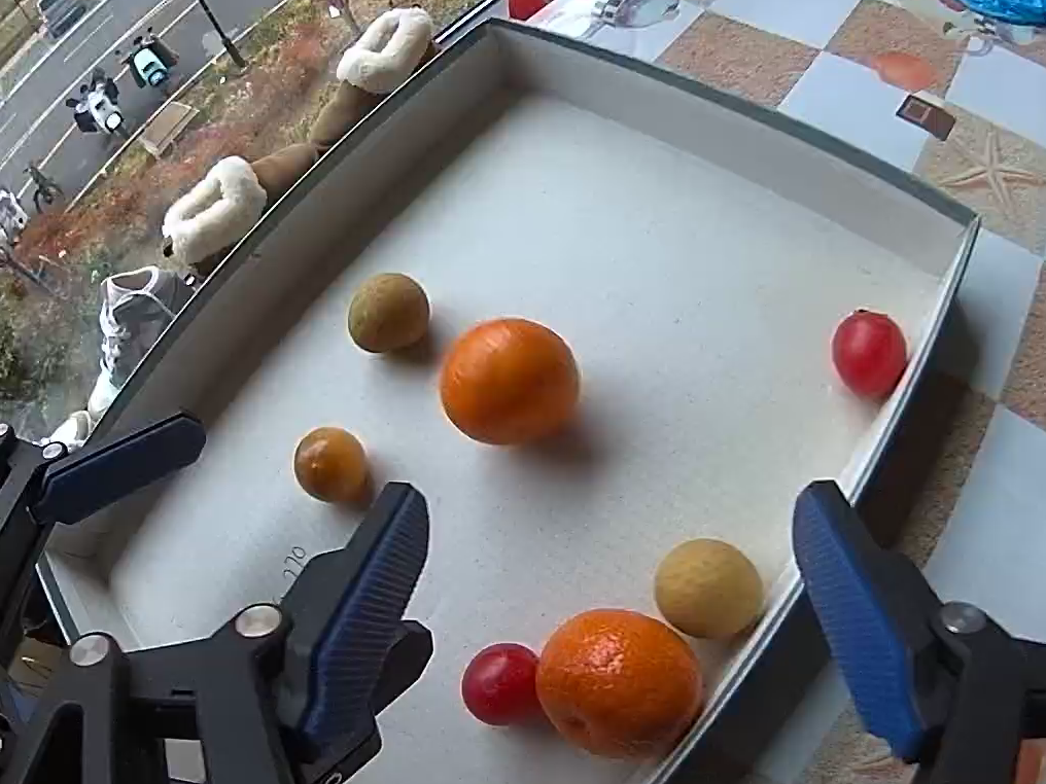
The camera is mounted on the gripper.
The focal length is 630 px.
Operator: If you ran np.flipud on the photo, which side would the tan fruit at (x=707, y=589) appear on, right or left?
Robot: right
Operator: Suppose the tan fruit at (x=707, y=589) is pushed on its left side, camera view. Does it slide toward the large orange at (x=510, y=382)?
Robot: no
